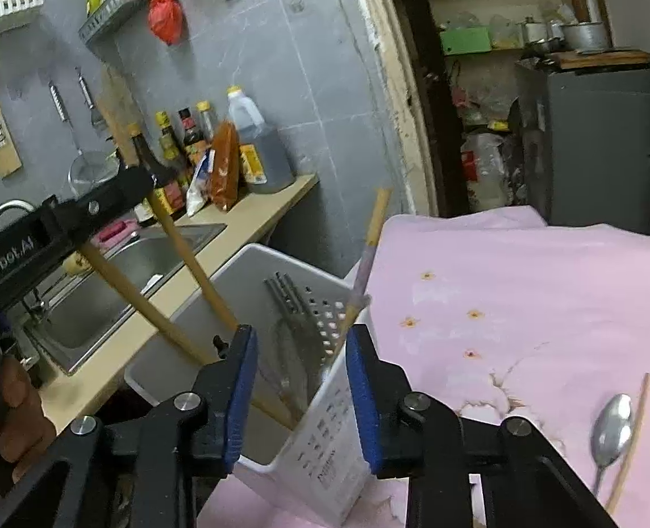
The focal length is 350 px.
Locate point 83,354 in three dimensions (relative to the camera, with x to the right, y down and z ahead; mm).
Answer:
(-356, 142, 419)

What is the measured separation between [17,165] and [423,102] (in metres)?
0.982

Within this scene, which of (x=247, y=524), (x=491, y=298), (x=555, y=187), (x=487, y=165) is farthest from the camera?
(x=487, y=165)

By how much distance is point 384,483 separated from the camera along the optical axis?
0.723ft

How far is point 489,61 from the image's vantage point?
1488mm

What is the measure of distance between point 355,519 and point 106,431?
0.691ft

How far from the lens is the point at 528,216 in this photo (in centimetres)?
47.6

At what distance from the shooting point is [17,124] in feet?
1.847

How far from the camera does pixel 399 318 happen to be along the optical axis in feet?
1.140

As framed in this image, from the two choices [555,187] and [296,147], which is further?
[555,187]

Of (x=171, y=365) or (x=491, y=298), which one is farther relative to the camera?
(x=491, y=298)

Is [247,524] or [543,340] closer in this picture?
[247,524]

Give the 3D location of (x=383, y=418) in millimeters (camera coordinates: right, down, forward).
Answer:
(15, 37, 77)

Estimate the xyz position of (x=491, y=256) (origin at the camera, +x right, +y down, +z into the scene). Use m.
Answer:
(0.194, -0.007, 0.374)

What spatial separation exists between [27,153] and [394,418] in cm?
97.2

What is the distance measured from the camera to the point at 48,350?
45.3 cm

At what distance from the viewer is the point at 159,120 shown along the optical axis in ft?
2.701

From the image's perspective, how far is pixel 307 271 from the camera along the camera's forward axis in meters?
0.208

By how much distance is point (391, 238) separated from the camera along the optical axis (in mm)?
454

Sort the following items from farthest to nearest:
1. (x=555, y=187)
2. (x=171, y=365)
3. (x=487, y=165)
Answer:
1. (x=487, y=165)
2. (x=555, y=187)
3. (x=171, y=365)

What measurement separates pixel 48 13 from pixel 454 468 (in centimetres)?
118.6

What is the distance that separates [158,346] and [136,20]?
3.292 feet

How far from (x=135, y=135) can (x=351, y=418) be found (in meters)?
0.807
